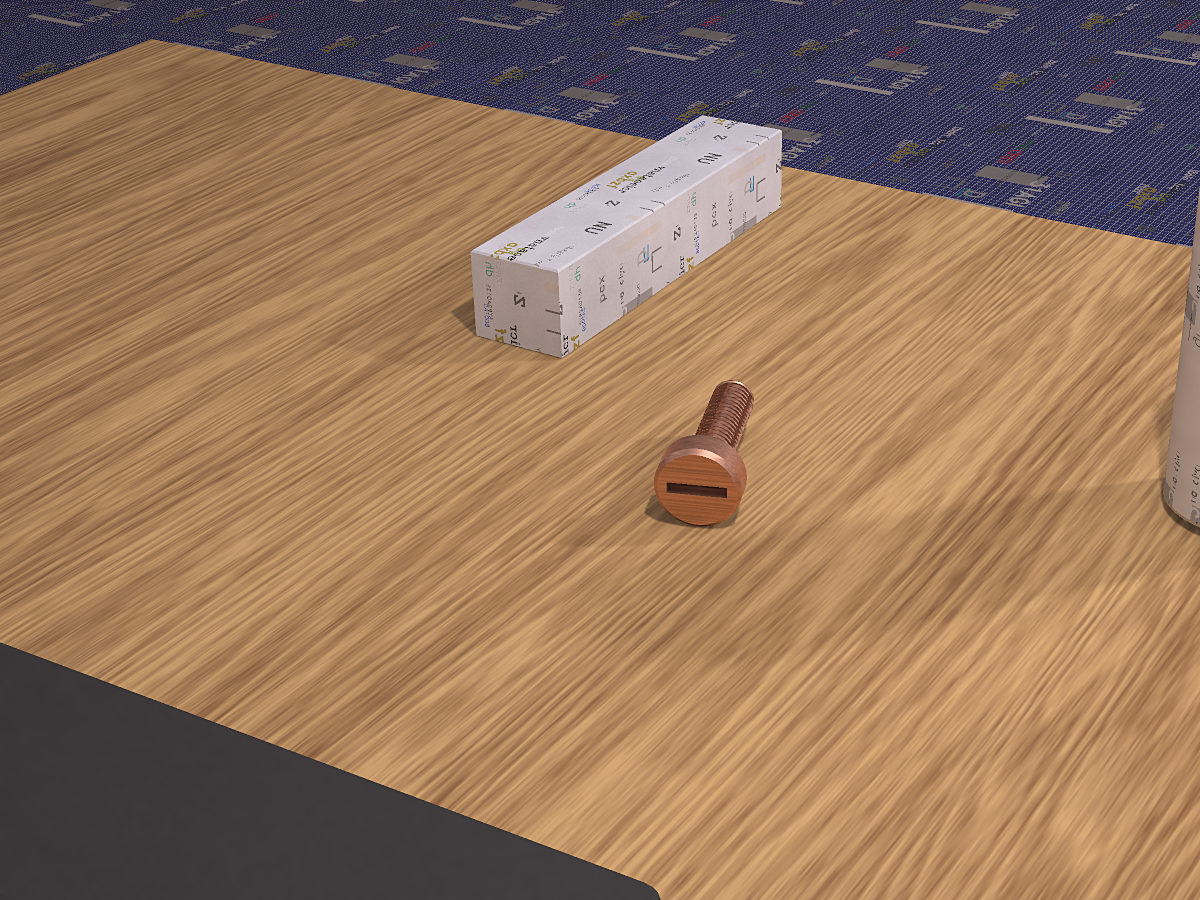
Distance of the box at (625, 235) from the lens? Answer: Approximately 813 mm
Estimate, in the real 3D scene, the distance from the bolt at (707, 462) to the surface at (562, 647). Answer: Approximately 87 mm
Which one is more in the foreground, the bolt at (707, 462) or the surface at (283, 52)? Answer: The bolt at (707, 462)
